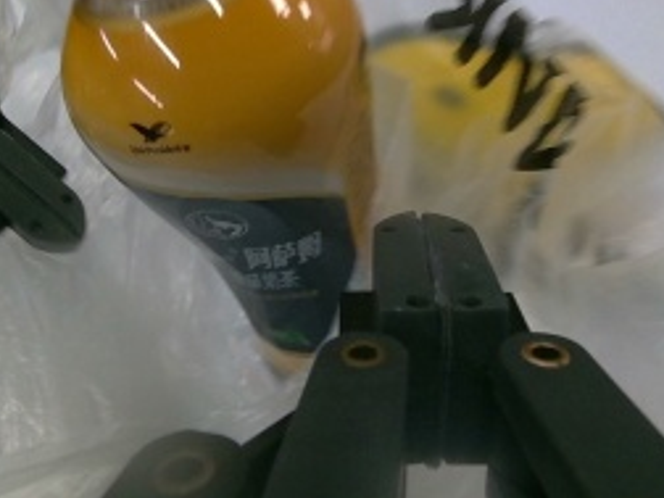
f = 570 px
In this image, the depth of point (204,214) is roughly eleven centimetres.
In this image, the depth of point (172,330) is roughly twenty-three centimetres.
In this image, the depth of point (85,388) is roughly twenty-two centimetres.
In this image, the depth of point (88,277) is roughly twenty-five centimetres.
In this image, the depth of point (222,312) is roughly twenty-three centimetres.
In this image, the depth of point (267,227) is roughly twelve centimetres.
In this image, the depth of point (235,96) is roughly nine centimetres.
